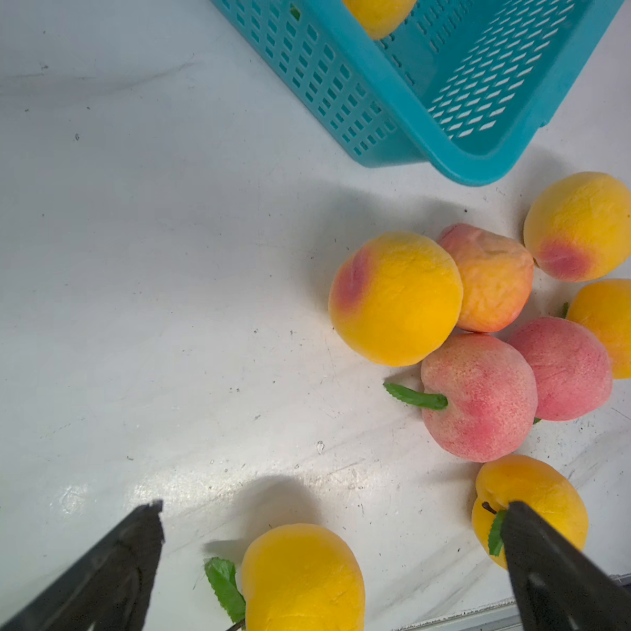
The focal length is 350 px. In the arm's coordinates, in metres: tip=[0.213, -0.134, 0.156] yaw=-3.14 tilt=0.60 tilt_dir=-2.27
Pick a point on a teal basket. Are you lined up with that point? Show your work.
Teal basket: at (448, 93)
Where the gripper would land if lowered vertically: (232, 397)
Error right in the picture: about 0.143 m
Error up in the picture: about 0.194 m
Picture right, in the arm's axes = (cos(yaw), sin(yaw)) = (cos(-3.14), sin(-3.14)) = (-1.000, -0.002)
Picture up, in the arm's axes = (-sin(yaw), cos(yaw)) = (0.002, -1.000)
Move = error right * picture right + error up * picture up = 0.143 * (-1.000, -0.002) + 0.194 * (0.002, -1.000) = (-0.143, -0.194) m
Goal = tip + move = (0.213, -0.134) + (-0.143, -0.194) = (0.070, -0.328) m
Distance to move = sqrt((-0.143)^2 + (-0.194)^2) = 0.241 m
Lined up (within 0.02 m)? 0.241 >= 0.02, so no
